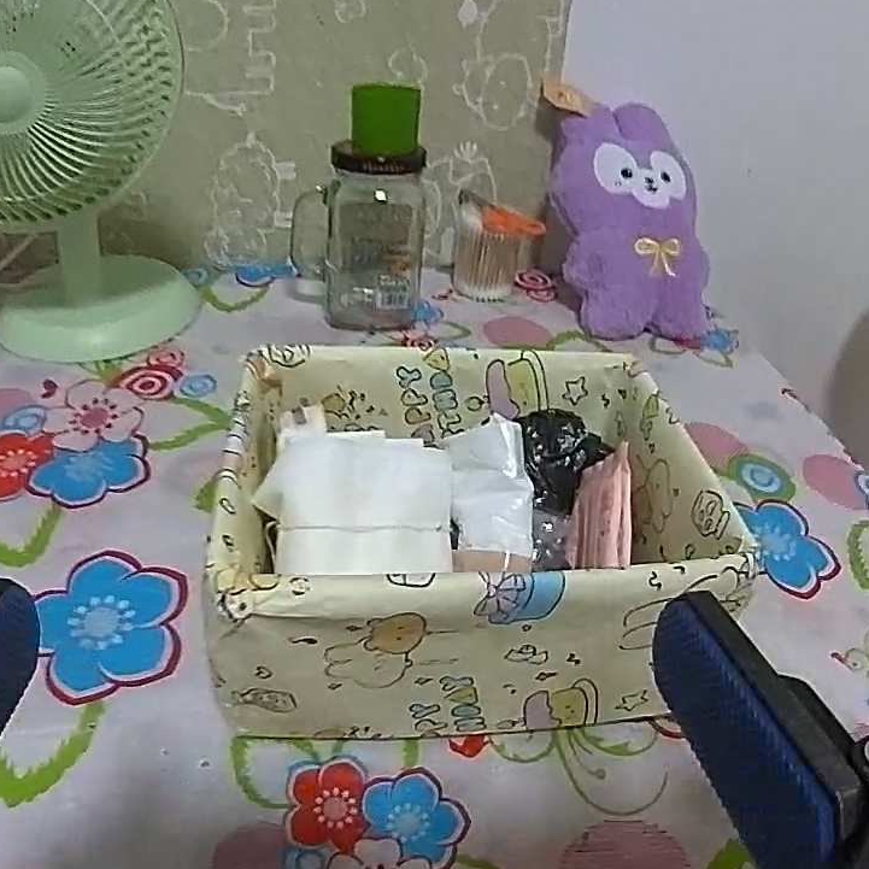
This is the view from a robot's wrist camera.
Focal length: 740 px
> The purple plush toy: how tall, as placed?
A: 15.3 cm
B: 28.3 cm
A
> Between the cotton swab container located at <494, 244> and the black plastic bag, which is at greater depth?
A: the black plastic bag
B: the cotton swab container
B
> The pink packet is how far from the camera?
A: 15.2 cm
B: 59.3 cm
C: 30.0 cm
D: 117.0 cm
C
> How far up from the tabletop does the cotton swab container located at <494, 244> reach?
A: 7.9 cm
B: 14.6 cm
A
